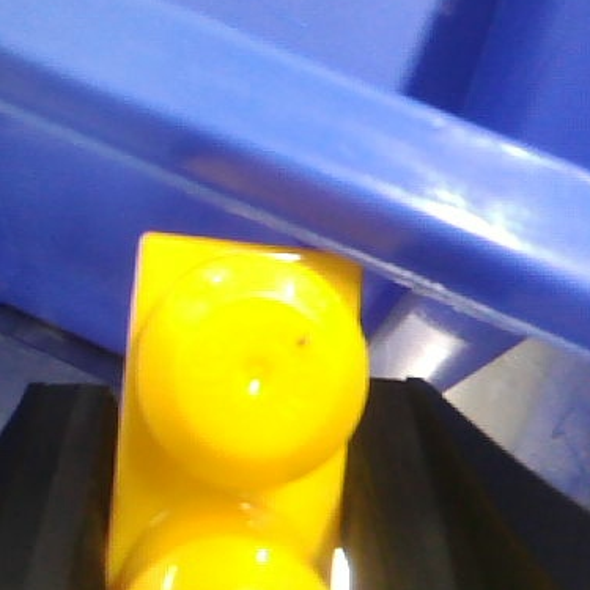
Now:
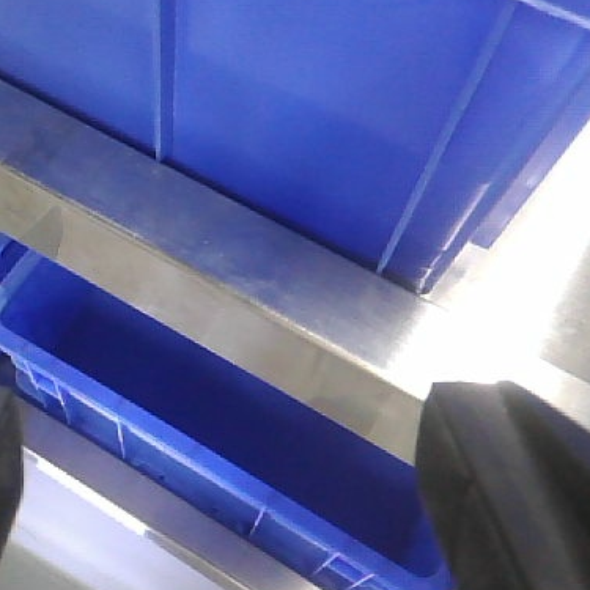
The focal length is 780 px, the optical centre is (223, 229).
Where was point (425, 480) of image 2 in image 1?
on the gripper
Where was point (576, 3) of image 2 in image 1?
[505, 304]
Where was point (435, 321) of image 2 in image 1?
hidden
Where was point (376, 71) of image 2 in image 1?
hidden
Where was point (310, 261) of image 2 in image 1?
hidden
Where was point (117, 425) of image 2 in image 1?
hidden
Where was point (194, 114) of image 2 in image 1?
[10, 279]
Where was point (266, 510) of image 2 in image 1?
hidden
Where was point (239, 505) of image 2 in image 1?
hidden
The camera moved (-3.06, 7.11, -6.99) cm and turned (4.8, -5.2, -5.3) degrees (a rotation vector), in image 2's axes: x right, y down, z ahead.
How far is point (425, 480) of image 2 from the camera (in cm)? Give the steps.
Same point in image 1: it moves with the camera, so can't triangulate
Estimated depth: about 11.7 cm
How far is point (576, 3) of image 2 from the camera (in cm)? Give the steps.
Same point in image 1: (505, 304)
Lens distortion: small
Without the rotation = (505, 304) rotated by (-4.8, 5.2, 5.3) degrees = (581, 405)
Shift in y = 405 - 3 = 402 px
Pixels from centre = 405 - 229 = 176 px
Depth = (focal length * move down - pixels from centre * move ahead) / shift = (780 * 7.11 - 176 * (-6.99)) / 402 = (5545.8 - (-1230.24)) / 402 = 6776.04 / 402 = 16.9 cm
